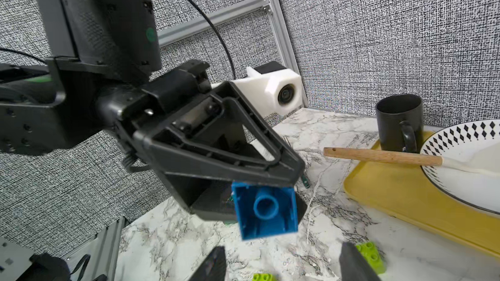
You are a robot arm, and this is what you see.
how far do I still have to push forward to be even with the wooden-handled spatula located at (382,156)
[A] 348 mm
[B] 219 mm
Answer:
B
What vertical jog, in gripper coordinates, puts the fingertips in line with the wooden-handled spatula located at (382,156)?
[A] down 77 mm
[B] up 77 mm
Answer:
A
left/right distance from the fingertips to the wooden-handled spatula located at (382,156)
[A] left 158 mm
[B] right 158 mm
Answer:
B
